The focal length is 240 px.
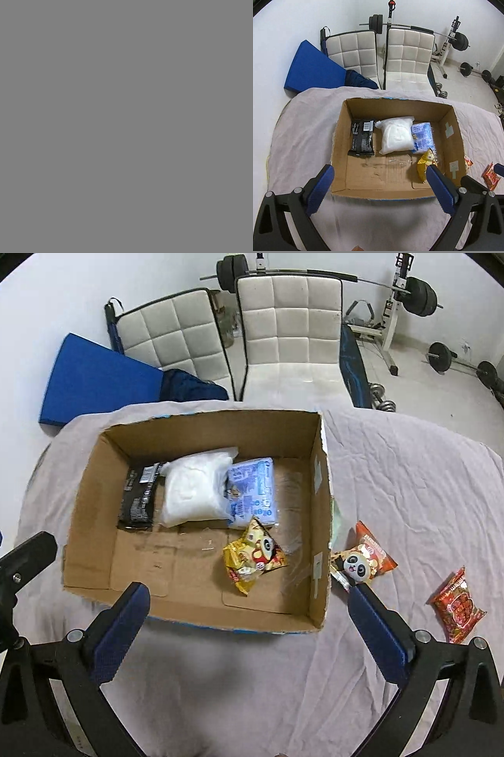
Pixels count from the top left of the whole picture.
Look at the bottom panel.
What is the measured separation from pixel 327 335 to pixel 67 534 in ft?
3.544

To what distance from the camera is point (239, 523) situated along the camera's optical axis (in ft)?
1.058

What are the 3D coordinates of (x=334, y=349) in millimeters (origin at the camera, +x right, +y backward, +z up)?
(349, -807, 664)

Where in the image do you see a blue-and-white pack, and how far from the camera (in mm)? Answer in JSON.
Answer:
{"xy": [253, 489], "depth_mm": 322}

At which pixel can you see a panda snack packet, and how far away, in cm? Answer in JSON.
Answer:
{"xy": [364, 557], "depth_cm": 27.2}

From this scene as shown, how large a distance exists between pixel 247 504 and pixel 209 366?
789 millimetres

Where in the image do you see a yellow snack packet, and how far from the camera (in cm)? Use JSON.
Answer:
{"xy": [253, 557], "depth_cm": 28.5}

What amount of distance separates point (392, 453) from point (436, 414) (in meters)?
1.531

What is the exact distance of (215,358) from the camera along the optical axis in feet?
2.675

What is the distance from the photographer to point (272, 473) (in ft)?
1.091

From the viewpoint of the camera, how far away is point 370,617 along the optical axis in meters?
0.082

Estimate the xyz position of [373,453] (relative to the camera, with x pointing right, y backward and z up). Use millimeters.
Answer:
(208, -364, 90)

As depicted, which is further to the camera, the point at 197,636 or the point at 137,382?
the point at 137,382

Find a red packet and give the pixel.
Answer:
(457,607)

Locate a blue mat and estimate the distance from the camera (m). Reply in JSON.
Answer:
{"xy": [94, 380], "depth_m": 0.535}

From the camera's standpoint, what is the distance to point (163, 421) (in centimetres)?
30.8

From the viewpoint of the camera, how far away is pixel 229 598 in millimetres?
311

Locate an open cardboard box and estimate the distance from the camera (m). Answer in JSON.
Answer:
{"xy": [86, 501], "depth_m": 0.298}

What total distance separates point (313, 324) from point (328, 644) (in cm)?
102.2

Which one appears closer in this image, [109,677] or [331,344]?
[109,677]

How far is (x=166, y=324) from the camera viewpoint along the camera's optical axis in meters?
0.653

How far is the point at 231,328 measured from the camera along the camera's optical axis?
158.0cm

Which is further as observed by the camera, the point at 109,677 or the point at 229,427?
the point at 229,427
